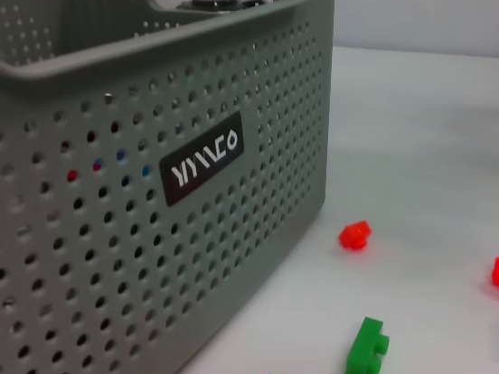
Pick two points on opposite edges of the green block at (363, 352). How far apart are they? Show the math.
True span ~ 1.4 cm
Endpoints: (351, 348), (380, 358)
Span in pixels = sqrt((380 - 351)**2 + (358 - 348)**2) = 31 px
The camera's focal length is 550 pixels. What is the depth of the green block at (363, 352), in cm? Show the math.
Distance = focal length * true span / span in pixels = 550 * 1.4 / 31 = 24.8 cm
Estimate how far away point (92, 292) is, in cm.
19.8
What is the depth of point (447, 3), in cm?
82.9
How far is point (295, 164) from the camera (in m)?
0.323
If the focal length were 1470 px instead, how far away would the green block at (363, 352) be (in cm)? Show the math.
Distance = focal length * true span / span in pixels = 1470 * 1.4 / 31 = 66.4 cm
